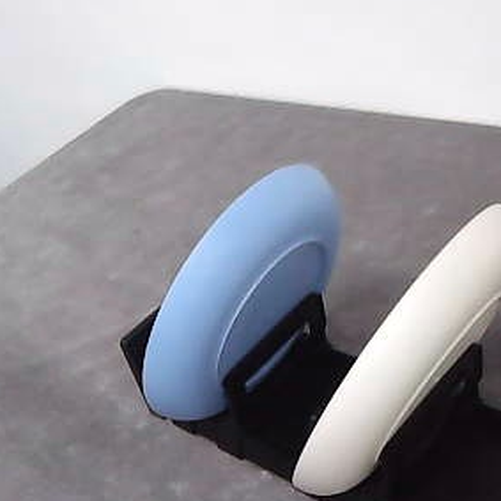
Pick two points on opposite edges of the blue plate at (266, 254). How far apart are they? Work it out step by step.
Actual size ≈ 18.5 cm
Opposite edges: (147, 400), (328, 184)
Size in the image = √((328 − 147)² + (400 − 184)²) = 282 px
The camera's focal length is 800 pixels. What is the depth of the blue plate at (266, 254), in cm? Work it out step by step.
Depth = focal length × actual size / size in the image = 800 × 18.5 / 282 = 52.5 cm
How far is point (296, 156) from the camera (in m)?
0.89
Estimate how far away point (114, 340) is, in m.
0.73
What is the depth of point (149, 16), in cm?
107.2
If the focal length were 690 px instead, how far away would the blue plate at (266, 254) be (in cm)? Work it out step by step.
Depth = focal length × actual size / size in the image = 690 × 18.5 / 282 = 45.3 cm
